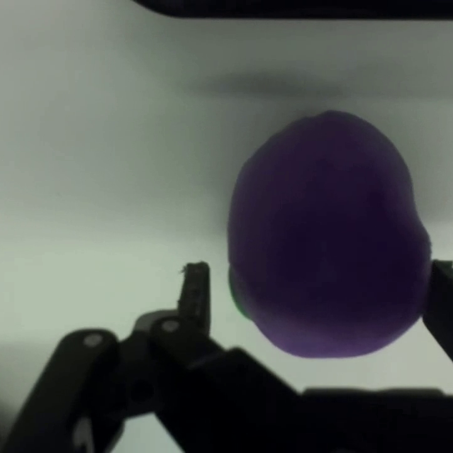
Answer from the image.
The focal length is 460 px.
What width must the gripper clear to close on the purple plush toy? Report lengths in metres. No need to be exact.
0.06 m.

